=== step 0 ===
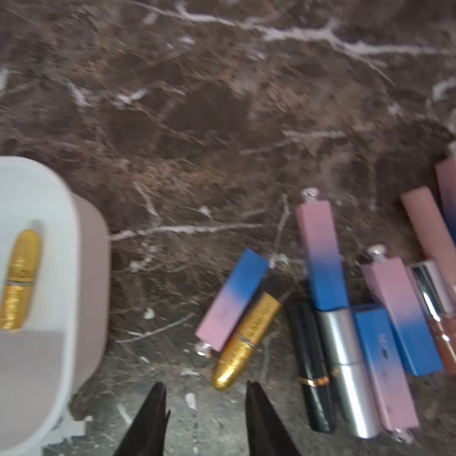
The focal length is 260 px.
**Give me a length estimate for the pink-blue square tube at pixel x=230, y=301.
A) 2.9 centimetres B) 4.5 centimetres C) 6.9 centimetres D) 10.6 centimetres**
C

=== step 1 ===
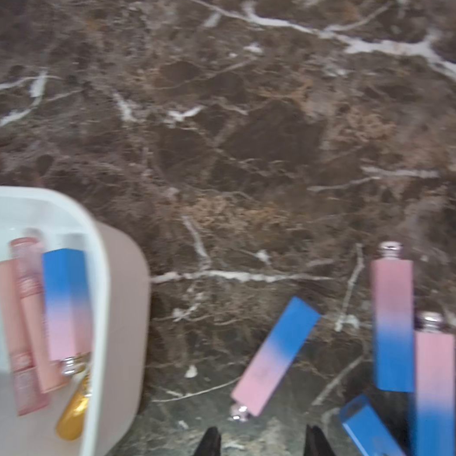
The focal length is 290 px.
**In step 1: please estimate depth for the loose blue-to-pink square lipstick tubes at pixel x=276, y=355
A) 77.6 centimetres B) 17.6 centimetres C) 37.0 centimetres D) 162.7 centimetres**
B

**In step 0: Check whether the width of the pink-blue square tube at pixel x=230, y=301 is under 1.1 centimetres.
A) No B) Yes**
A

